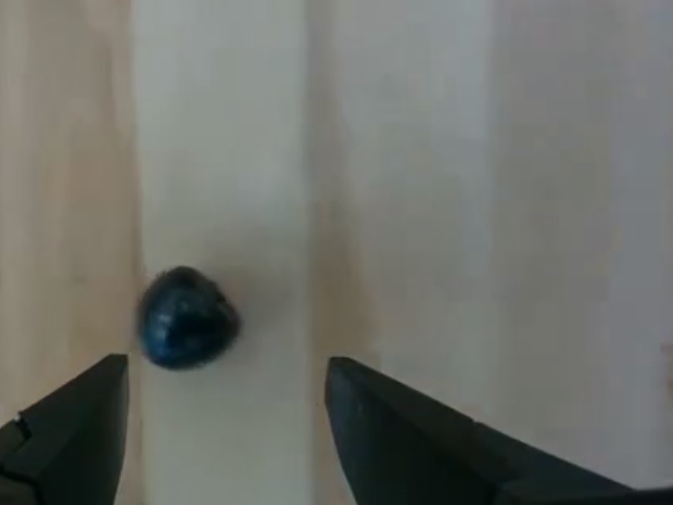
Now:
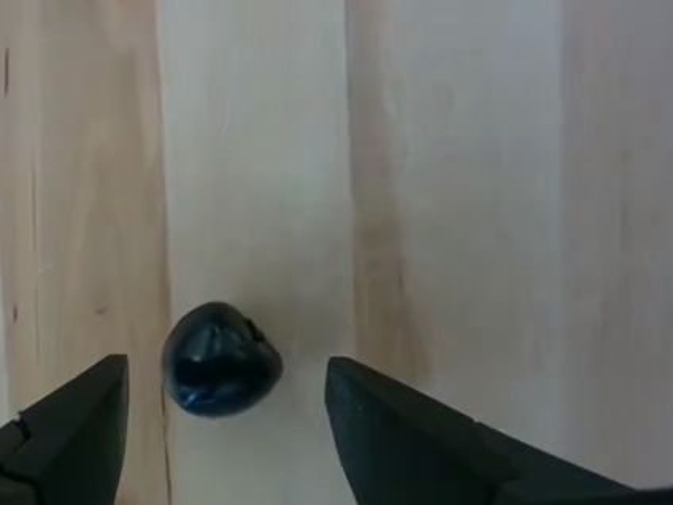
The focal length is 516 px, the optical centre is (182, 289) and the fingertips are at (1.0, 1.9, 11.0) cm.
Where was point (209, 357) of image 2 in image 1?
[177, 318]
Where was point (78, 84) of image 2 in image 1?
[58, 67]
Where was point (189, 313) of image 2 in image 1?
[159, 277]
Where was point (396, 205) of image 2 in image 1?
[346, 196]
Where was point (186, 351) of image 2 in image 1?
[156, 311]
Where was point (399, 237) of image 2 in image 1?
[348, 226]
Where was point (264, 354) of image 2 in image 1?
[224, 314]
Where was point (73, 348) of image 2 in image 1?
[52, 314]
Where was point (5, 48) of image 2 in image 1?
out of view
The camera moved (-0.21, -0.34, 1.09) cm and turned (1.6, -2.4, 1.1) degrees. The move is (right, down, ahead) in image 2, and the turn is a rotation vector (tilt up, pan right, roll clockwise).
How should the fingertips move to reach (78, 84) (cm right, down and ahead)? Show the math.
Match in image 1: (58, 67)
Lens distortion: small
Corrected for the turn = (58, 67) rotated by (-1.6, 2.4, -1.1) degrees = (78, 88)
Parallax in y = 88 - 84 = 4 px, too small to triangulate
Depth by eye ≈ 12.6 cm
Right of the camera = (x - centre x) · depth / focal length = (78 - 182) · 12.6 / 516 = -2.5 cm
Down from the camera = (y - centre y) · depth / focal length = (84 - 289) · 12.6 / 516 = -5.0 cm
Offset = (right, down, depth) - fingertips = (-2.5, -5.0, 12.6) - (1.0, 1.9, 11.0) = (-3.5, -6.9, 1.6) cm
Is that point where the fingertips would close? no
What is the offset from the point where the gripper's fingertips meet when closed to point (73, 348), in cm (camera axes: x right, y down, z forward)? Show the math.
Match in image 1: (52, 314)
Lens distortion: small
Corrected for the turn = (52, 314) rotated by (-1.6, 2.4, -1.1) degrees = (75, 330)
Parallax in y = 330 - 348 = -18 px
Pixels from centre = 330 - 289 = 41 px
Depth = (focal length · move down - pixels from centre · move ahead) / parallax = (516 · (-0.34) - 41 · 1.09) / (-18) = (-175.44 - 44.69) / (-18) = -220.13 / (-18) = 12.2 cm
Right of the camera = (x - centre x) · depth / focal length = (73 - 182) · 12.2 / 516 = -2.6 cm
Down from the camera = (y - centre y) · depth / focal length = (348 - 289) · 12.2 / 516 = 1.4 cm
Offset = (right, down, depth) - fingertips = (-2.6, 1.4, 12.2) - (1.0, 1.9, 11.0) = (-3.6, -0.5, 1.2) cm
Is that point where the fingertips would close? maybe
